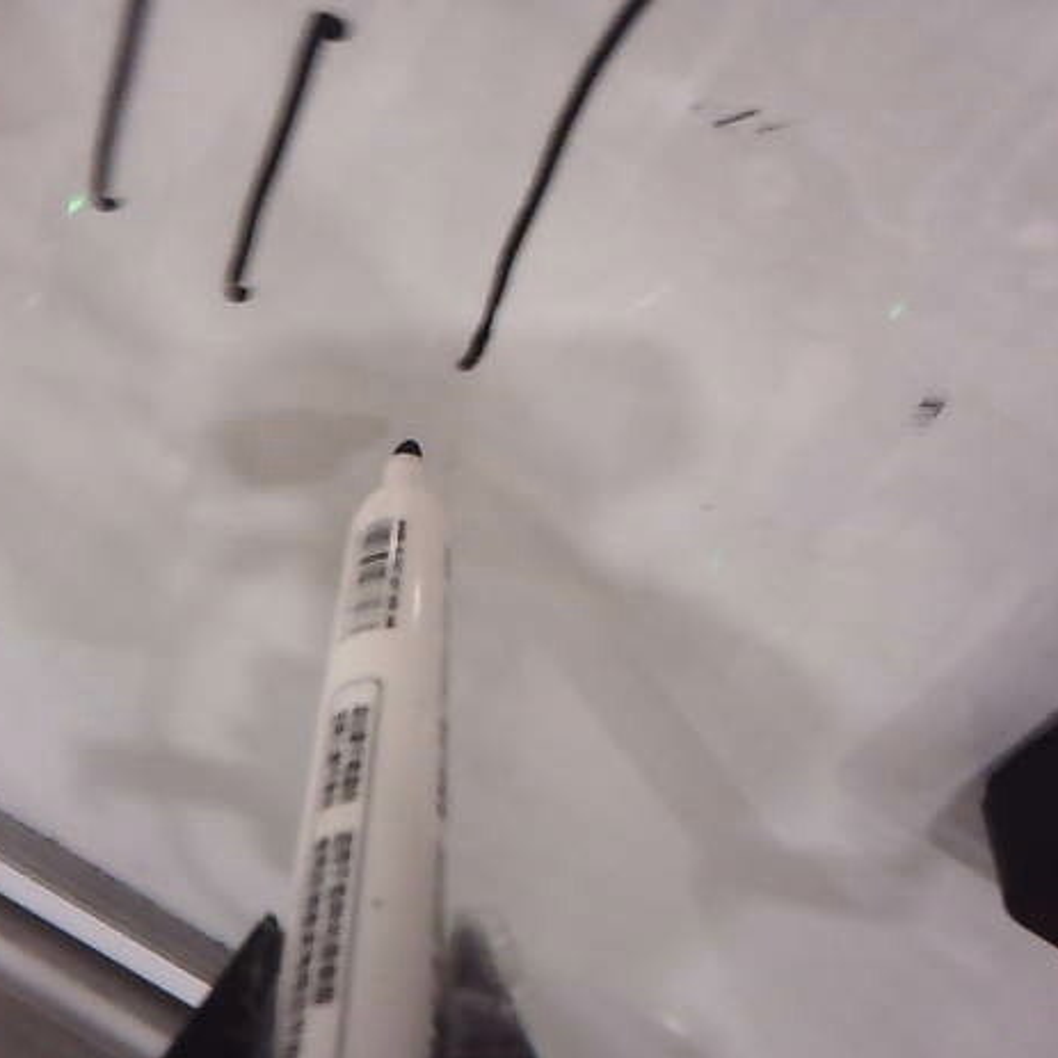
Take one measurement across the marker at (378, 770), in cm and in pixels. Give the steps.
Actual span ≈ 1.4 cm
Opposite edges: (313, 765), (443, 776)
Span in pixels = √((443 - 313)² + (776 - 765)²) = 130 px
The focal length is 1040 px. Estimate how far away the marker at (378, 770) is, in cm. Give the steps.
Distance from the camera = focal length × actual span / span in pixels = 1040 × 1.4 / 130 = 11.2 cm
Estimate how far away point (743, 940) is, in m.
0.217
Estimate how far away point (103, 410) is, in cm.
19.6
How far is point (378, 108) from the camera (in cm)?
15.3
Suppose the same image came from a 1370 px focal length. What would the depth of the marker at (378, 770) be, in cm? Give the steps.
Distance from the camera = focal length × actual span / span in pixels = 1370 × 1.4 / 130 = 14.8 cm
